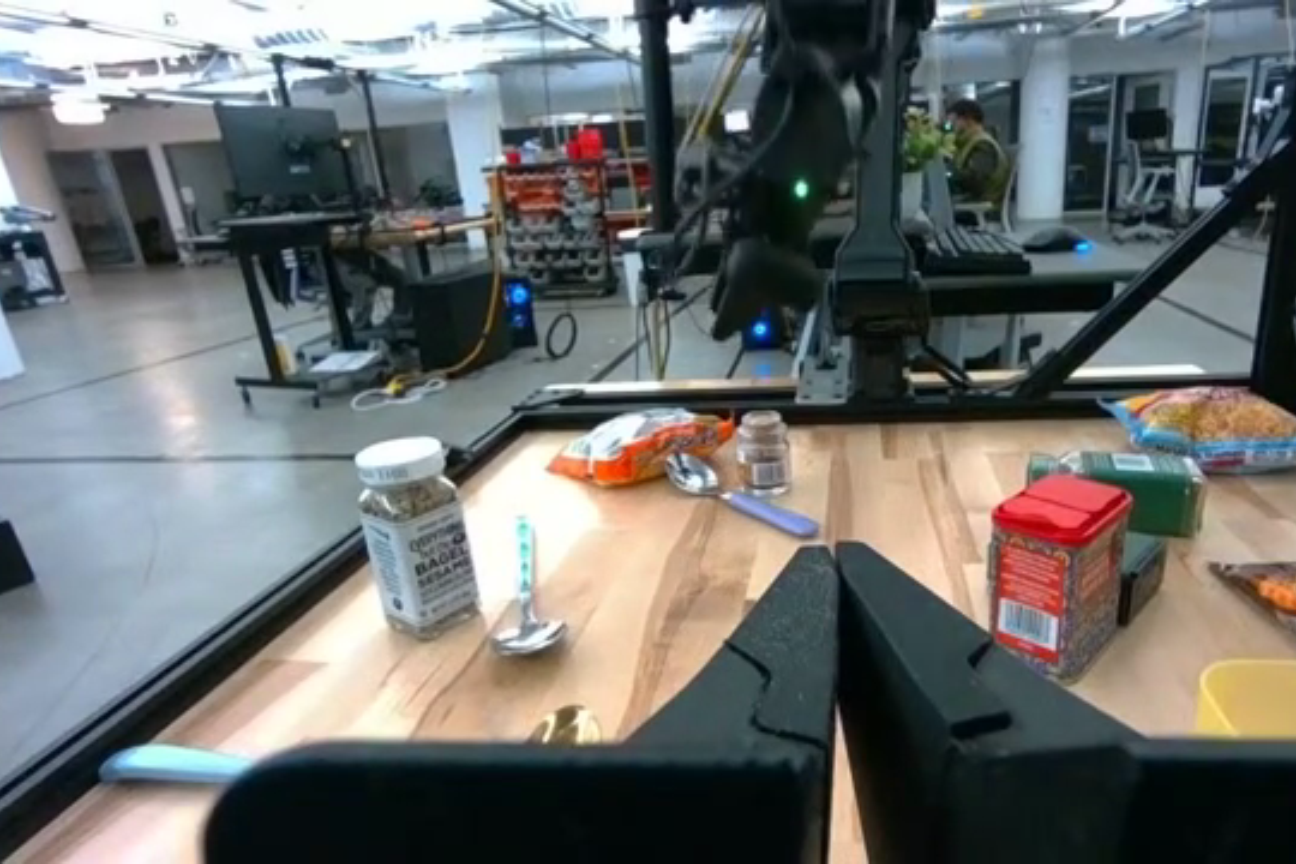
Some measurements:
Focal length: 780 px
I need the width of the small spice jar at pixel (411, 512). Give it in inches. 2 in
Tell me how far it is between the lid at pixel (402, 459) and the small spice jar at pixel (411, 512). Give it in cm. Best guess: 3 cm.
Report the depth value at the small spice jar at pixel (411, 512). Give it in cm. Somewhere near 43 cm.
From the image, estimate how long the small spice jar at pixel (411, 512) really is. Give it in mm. Around 115 mm long.
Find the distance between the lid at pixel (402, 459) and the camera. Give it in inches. It's about 17 in away.
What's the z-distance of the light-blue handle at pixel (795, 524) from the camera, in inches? 22 in from the camera.
